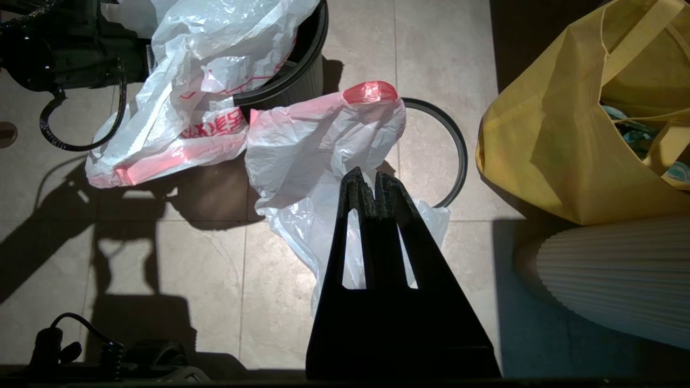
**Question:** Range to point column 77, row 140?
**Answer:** 29 in

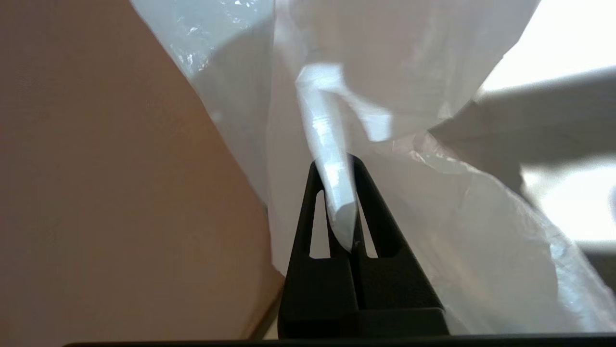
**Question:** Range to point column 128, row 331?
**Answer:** 12 in

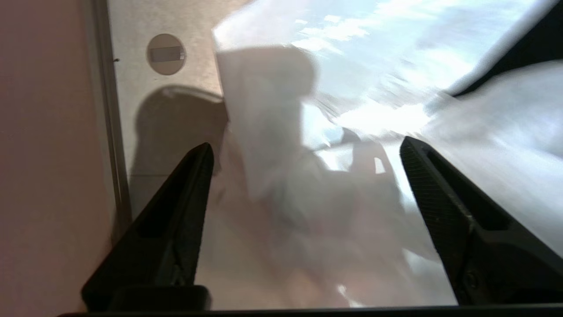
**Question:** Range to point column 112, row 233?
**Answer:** 18 in

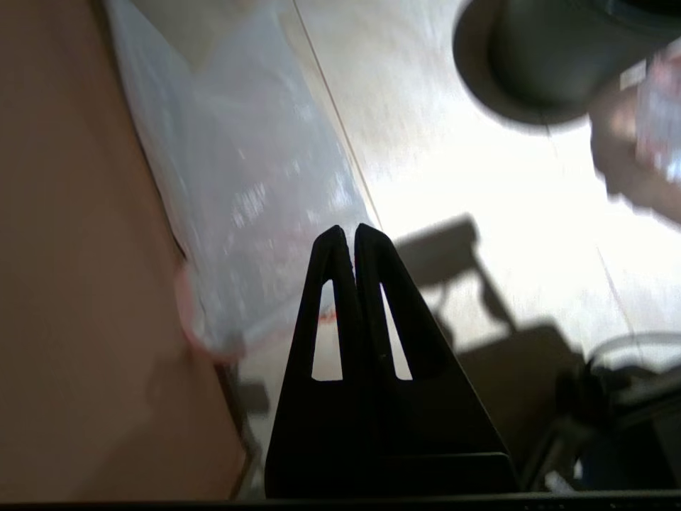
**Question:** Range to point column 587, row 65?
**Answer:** 24 in

